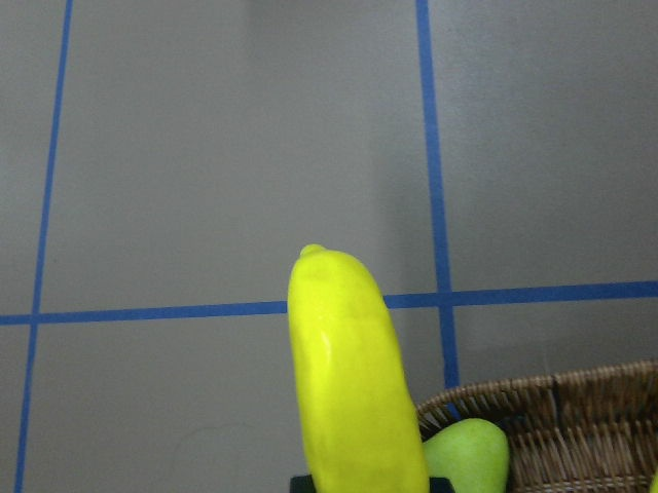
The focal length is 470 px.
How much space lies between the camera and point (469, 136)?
35.6cm

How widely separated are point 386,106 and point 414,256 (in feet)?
0.413

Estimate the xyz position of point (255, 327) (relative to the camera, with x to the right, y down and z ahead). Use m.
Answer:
(-0.061, 0.068, 0.389)

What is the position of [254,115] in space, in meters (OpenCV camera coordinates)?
(-0.067, -0.117, 0.427)

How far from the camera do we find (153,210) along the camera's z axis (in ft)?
1.471

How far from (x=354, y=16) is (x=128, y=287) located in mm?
317

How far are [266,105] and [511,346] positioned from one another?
284mm

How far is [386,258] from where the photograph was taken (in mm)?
361

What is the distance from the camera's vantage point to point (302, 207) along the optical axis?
394mm

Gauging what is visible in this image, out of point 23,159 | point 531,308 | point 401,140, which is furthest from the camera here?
point 23,159

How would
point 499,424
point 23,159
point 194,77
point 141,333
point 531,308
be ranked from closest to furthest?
1. point 499,424
2. point 531,308
3. point 141,333
4. point 194,77
5. point 23,159

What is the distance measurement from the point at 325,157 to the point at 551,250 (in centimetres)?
18.7

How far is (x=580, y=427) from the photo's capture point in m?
0.289

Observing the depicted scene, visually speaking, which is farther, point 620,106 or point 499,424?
point 620,106

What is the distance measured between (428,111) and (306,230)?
135 mm

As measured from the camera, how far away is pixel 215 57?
45.5 cm

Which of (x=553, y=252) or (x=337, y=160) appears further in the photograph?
(x=337, y=160)

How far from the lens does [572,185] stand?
32.5cm

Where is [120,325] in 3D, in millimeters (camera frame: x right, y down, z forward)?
(-192, 74, 437)

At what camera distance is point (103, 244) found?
462mm

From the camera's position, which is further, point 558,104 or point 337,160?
point 337,160

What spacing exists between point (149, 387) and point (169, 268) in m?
0.105

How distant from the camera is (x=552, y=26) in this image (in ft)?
1.146
